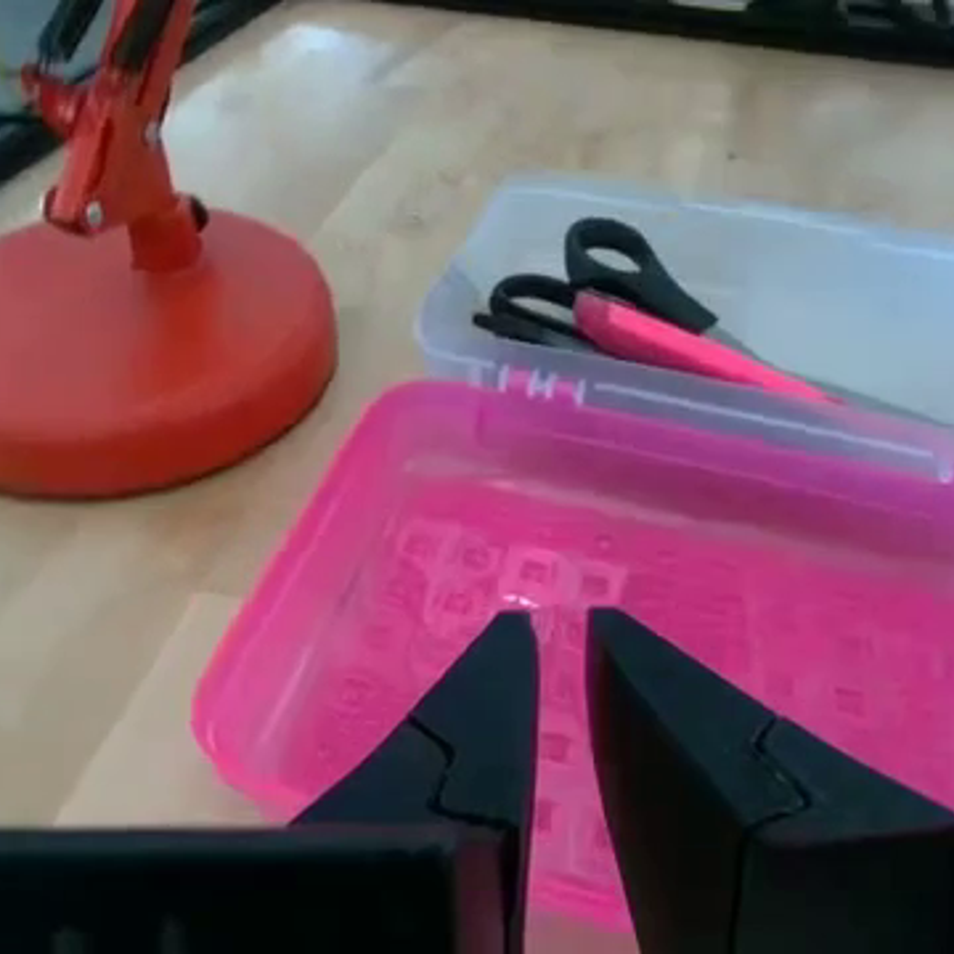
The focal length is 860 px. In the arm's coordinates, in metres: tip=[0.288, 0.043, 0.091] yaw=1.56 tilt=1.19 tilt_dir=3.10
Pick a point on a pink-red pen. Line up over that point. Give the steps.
Pink-red pen: pixel (706, 345)
Spot straight below the gripper: (497, 935)
Offset right in the picture ≈ 0.070 m
Offset up in the picture ≈ 0.174 m
Picture right, in the arm's axes = (cos(yaw), sin(yaw)) = (cos(1.56), sin(1.56)) = (0.011, 1.000)
Picture up, in the arm's axes = (-sin(yaw), cos(yaw)) = (-1.000, 0.011)
Move = offset right · picture right + offset up · picture up = 0.070 · (0.011, 1.000) + 0.174 · (-1.000, 0.011) = (-0.173, 0.072) m
Goal = tip + move = (0.288, 0.043) + (-0.173, 0.072) = (0.115, 0.115) m
Distance to move = √((-0.173)² + 0.072²) = 0.187 m
Lined up already (within 0.02 m)? 0.187 ≥ 0.02, so no
